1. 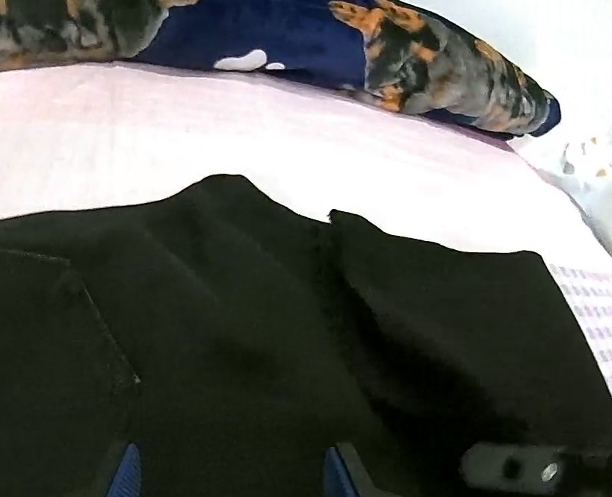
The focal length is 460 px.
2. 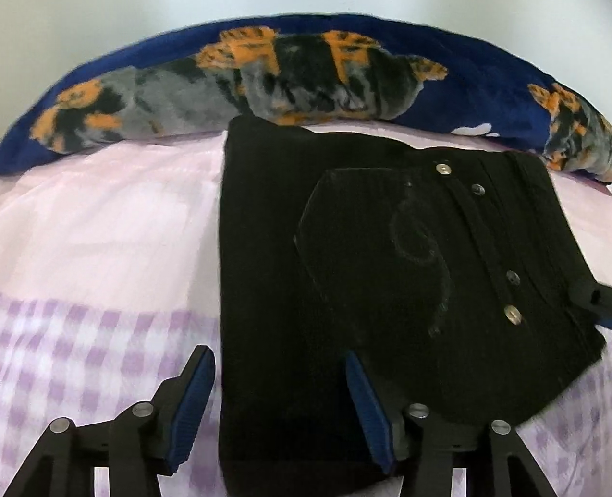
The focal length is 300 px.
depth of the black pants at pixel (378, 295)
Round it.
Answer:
0.13 m
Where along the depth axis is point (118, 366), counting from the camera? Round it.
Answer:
0.11 m
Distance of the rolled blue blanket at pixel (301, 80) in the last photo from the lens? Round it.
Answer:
0.23 m
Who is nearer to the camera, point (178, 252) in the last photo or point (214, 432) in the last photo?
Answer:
Point (214, 432) in the last photo
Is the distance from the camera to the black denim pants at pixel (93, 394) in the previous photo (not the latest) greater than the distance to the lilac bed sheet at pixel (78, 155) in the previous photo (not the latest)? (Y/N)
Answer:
N
